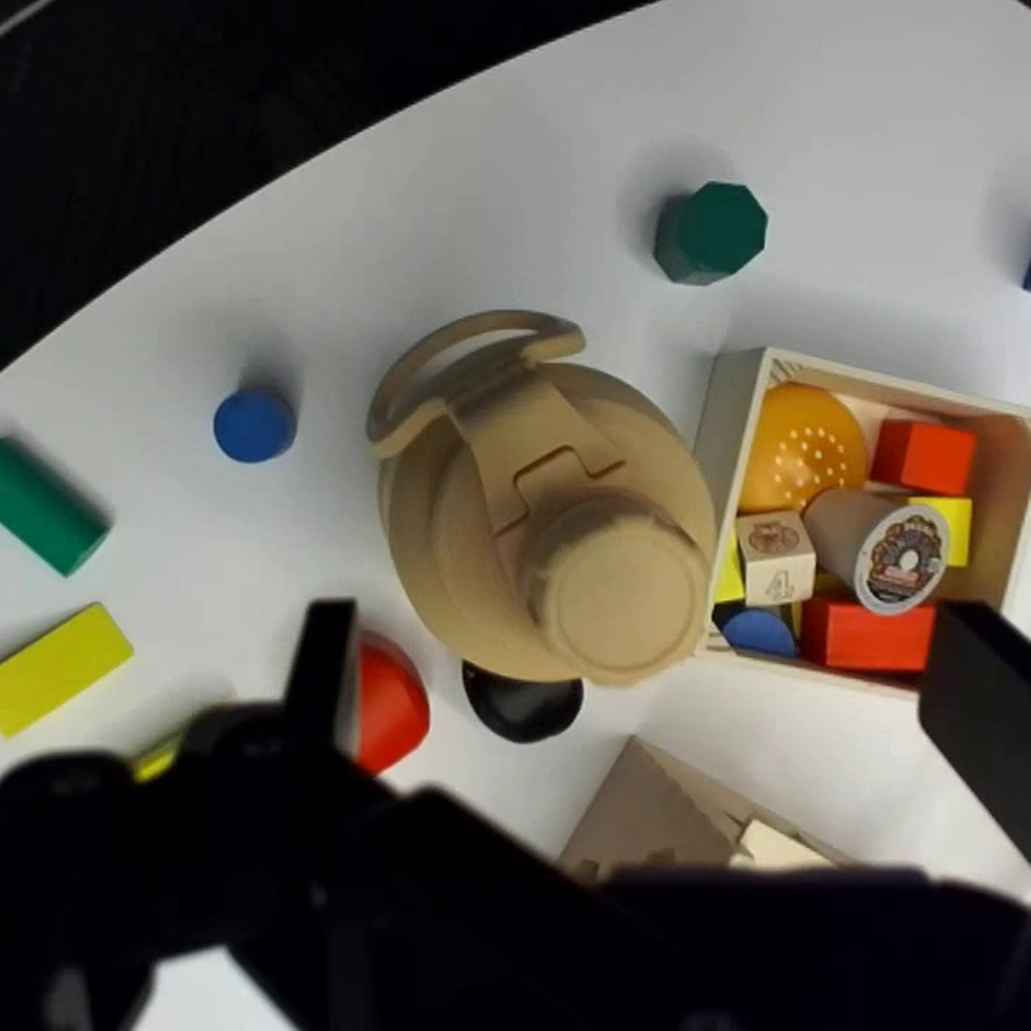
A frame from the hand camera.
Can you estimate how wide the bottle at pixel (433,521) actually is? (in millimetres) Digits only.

84

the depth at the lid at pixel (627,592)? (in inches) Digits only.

9.1

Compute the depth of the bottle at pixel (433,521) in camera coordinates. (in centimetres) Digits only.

26.6

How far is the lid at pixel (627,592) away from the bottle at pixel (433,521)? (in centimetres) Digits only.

5.8

